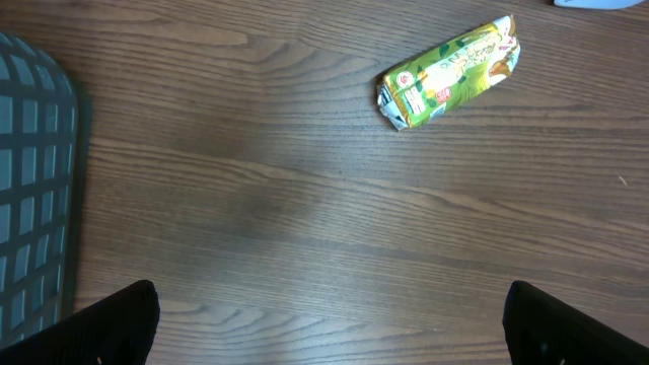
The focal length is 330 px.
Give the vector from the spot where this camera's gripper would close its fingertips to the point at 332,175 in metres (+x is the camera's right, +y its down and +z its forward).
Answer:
(0.007, -0.042, 0.251)

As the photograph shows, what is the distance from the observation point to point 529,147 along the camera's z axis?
35.9 cm

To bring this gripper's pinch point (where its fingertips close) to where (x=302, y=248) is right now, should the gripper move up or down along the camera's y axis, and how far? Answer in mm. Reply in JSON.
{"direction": "down", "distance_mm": 37}

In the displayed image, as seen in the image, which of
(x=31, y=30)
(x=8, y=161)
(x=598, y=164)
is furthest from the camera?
(x=598, y=164)

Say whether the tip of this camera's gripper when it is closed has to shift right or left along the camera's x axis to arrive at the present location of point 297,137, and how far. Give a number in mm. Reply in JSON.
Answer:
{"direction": "left", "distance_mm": 28}

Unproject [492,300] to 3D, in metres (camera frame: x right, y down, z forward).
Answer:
(0.196, 0.138, 0.385)

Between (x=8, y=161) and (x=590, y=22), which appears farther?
(x=590, y=22)

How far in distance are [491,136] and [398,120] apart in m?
0.115

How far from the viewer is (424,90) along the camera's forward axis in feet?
0.990

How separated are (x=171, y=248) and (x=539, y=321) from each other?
346 millimetres

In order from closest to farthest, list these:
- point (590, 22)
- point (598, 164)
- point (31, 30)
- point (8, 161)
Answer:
point (8, 161) → point (31, 30) → point (590, 22) → point (598, 164)

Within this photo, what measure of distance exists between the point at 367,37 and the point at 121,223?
316 mm

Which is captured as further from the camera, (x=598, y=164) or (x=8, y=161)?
(x=598, y=164)

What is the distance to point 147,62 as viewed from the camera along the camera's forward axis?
316 millimetres

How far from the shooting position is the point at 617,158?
0.370 meters

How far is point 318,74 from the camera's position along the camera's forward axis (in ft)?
1.084

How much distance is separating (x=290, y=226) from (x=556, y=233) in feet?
1.004

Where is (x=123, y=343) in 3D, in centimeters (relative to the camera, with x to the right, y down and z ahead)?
(-5.2, 4.1, 8.3)

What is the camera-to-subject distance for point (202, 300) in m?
0.357

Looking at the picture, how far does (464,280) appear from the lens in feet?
1.240

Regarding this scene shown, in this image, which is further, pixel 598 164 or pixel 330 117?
pixel 598 164

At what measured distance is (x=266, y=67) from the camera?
0.325 m

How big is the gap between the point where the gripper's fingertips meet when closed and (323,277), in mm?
277

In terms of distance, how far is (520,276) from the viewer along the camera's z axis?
0.383 m

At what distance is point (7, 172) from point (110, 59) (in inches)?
6.07

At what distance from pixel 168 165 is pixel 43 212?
0.352 ft

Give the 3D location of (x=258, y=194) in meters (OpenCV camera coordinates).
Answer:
(-0.071, 0.011, 0.344)
